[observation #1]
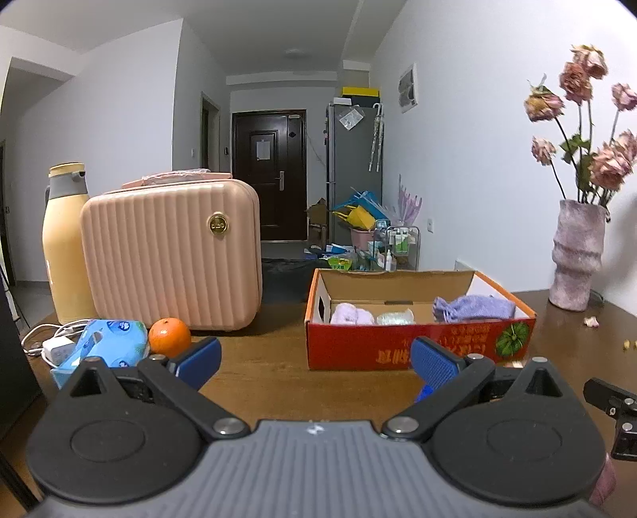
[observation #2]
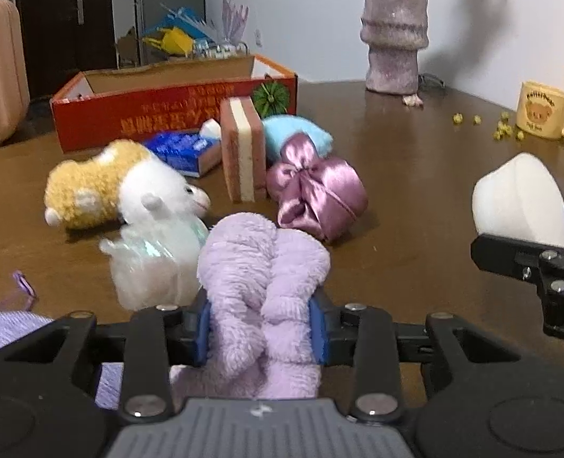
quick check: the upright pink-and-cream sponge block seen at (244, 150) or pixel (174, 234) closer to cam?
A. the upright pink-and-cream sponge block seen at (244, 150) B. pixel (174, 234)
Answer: B.
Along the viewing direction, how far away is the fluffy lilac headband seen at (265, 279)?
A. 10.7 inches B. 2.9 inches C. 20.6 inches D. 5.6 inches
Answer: D.
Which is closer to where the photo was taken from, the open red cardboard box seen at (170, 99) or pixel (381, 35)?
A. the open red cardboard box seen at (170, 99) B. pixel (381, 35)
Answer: A.
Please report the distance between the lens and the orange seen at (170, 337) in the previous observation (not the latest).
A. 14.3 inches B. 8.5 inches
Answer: A.
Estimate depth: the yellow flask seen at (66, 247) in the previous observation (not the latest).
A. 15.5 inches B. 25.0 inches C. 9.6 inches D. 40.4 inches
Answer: A.
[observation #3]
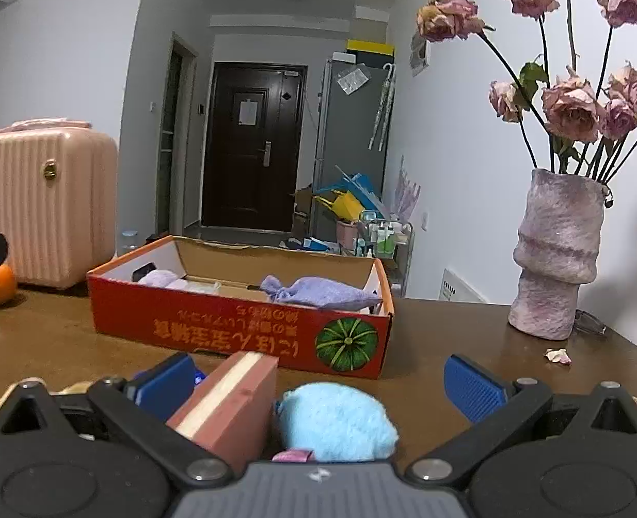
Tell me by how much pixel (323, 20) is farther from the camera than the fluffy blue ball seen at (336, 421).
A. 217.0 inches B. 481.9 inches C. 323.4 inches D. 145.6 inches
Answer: D.
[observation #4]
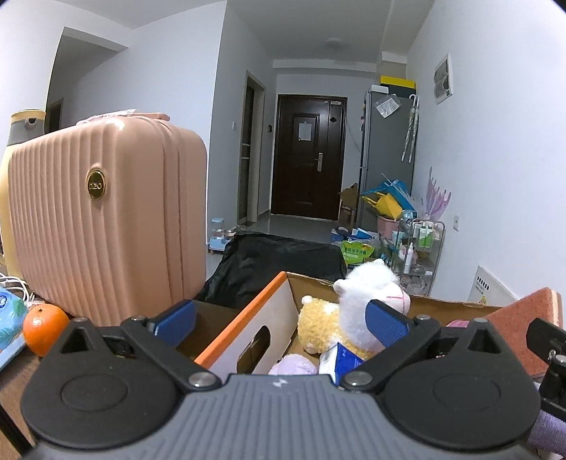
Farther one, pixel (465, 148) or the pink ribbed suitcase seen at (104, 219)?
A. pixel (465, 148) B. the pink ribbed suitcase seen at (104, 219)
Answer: A.
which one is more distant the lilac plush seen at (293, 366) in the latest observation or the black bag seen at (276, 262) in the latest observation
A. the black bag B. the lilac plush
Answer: A.
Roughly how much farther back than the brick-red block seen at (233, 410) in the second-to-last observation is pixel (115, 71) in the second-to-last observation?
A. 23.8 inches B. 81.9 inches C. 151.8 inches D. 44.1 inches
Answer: B.
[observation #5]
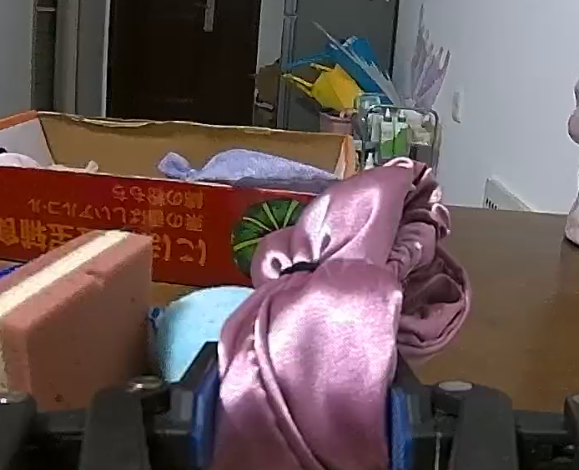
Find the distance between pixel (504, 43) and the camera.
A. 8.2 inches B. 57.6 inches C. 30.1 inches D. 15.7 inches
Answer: B.
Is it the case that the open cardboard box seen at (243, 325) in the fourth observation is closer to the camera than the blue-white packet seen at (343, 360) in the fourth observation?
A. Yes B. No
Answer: B.
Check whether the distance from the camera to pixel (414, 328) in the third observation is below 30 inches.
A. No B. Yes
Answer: B.
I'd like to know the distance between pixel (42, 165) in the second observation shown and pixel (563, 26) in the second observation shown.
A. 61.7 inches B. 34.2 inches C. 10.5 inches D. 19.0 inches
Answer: B.
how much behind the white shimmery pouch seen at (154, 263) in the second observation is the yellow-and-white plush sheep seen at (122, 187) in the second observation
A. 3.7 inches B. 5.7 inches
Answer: A.
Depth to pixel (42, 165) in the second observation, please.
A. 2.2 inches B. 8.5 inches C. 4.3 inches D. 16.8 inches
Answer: D.
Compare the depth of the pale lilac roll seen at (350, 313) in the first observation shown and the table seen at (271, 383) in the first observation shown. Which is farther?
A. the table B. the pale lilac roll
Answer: B.
